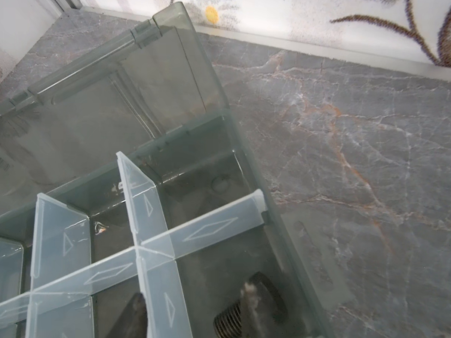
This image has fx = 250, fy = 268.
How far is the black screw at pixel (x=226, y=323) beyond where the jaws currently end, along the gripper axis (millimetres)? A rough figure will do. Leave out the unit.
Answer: 27
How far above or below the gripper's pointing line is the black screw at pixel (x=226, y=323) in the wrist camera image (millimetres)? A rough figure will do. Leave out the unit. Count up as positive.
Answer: -52
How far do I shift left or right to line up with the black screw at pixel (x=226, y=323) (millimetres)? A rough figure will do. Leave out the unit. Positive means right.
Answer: 20
